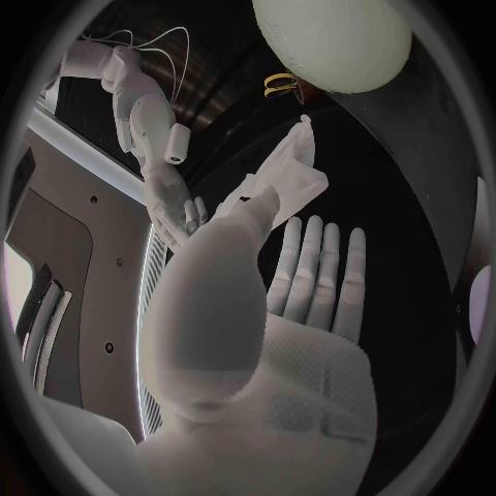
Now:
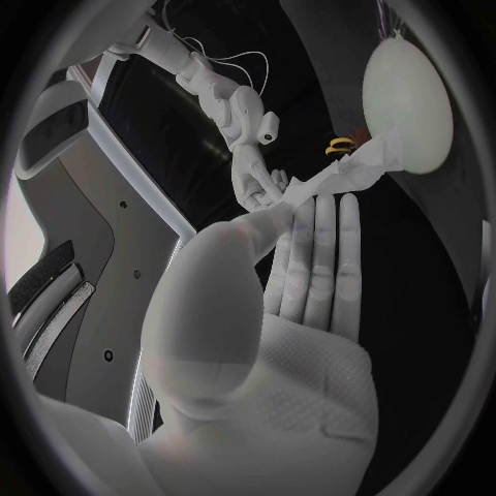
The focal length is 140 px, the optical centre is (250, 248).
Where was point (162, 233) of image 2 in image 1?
[137, 213]
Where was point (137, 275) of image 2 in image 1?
[120, 263]
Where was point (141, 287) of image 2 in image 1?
[125, 272]
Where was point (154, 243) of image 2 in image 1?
[130, 226]
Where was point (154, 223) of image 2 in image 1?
[127, 207]
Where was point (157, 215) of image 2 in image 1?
[129, 197]
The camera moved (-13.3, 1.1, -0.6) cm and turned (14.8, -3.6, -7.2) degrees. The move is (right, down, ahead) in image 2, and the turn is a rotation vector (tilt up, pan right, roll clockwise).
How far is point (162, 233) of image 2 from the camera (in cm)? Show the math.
In image 1: (137, 213)
Lens distortion: too large to triangulate
Depth: about 107.3 cm
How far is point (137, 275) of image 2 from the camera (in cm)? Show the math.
In image 1: (120, 263)
Lens distortion: too large to triangulate
Depth: about 85.9 cm
